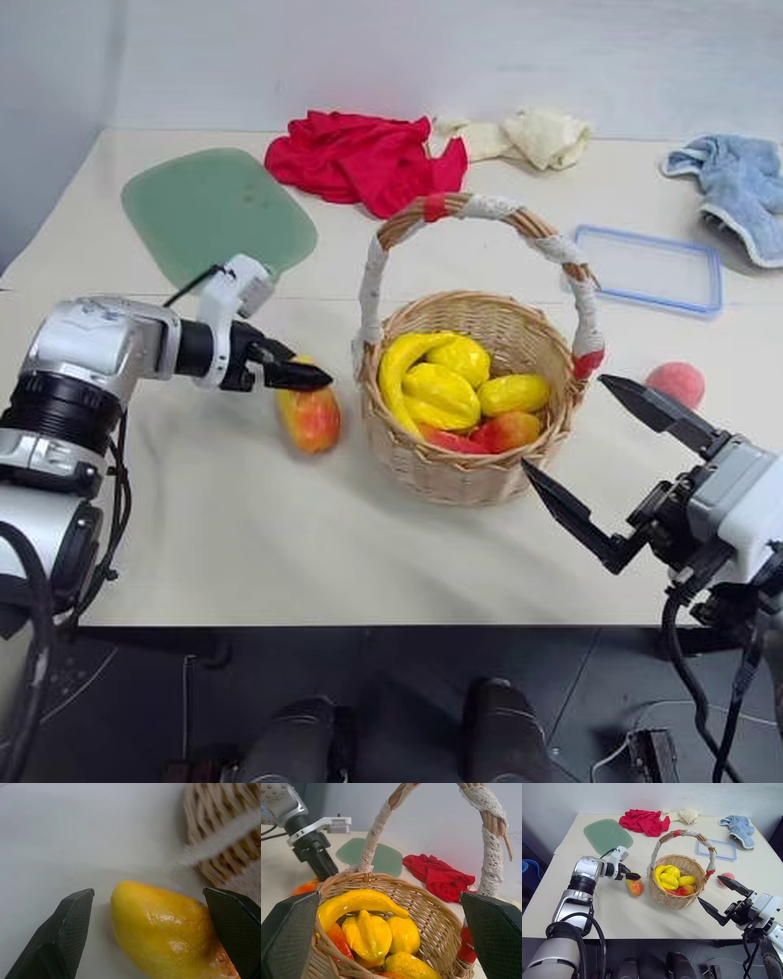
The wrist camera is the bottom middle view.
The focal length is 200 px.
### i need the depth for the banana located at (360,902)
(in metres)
Roughly 0.294 m.

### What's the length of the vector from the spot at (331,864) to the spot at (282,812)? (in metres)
Roughly 0.115 m.

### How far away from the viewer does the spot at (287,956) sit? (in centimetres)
Roughly 6.2 cm.

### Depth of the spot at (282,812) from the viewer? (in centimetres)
Roughly 31.7 cm.

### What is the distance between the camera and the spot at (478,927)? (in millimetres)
Roughly 87 mm.

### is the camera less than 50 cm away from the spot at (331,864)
Yes.

